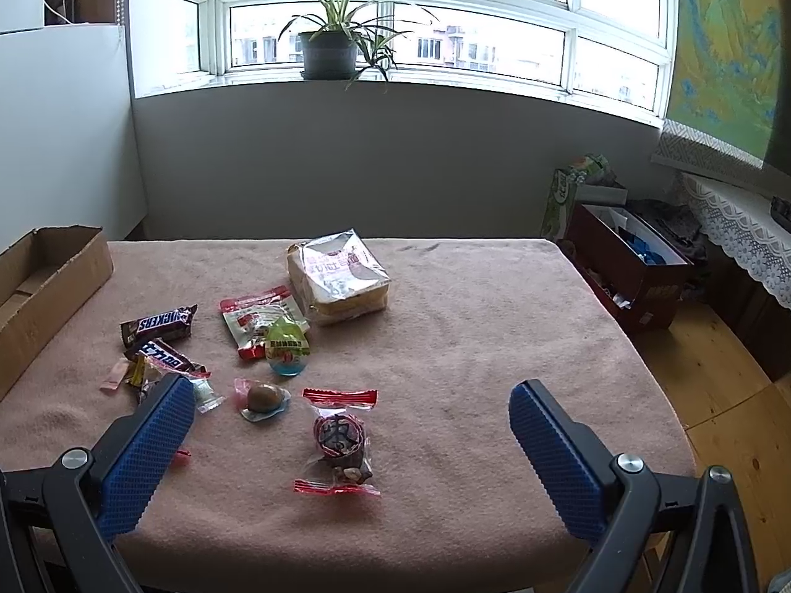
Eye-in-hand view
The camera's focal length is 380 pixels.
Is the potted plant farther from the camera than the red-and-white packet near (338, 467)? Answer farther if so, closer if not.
Farther.
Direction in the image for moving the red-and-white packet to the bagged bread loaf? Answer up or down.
Up.
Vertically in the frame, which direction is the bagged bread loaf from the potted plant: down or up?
Down.
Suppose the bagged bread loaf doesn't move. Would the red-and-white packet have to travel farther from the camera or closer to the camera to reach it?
Farther.
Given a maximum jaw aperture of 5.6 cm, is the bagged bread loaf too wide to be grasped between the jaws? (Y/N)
Y.
